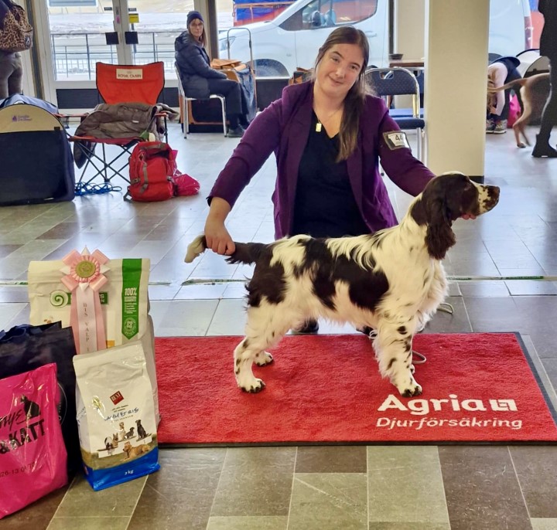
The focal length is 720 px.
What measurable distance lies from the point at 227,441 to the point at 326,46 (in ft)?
4.74

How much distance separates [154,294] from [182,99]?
601cm

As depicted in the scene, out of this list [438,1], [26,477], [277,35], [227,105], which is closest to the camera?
[26,477]

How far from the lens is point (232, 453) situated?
6.82 ft

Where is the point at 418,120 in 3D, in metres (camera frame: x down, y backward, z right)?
(-1.11, -5.52, 1.08)

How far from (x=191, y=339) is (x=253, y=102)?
272 inches

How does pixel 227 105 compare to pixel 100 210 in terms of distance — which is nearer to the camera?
pixel 100 210

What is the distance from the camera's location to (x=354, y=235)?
2914 millimetres

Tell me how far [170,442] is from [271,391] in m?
0.42

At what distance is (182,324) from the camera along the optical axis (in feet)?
10.1

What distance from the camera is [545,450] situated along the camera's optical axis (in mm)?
2016

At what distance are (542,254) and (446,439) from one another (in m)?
2.10

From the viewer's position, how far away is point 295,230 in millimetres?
2955

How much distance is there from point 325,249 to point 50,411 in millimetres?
967

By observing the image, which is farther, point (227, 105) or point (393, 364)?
point (227, 105)

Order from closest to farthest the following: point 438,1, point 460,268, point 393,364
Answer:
1. point 393,364
2. point 460,268
3. point 438,1

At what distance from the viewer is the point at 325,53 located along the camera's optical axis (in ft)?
8.55

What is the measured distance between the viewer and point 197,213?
16.8 feet

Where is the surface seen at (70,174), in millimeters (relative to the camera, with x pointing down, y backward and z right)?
(-700, -5582, -1620)

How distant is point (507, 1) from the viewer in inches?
363

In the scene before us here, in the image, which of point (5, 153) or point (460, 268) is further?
point (5, 153)

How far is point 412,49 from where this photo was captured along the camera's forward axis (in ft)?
30.2

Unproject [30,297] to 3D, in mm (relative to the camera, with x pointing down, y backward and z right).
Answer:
(92, -2000, -690)
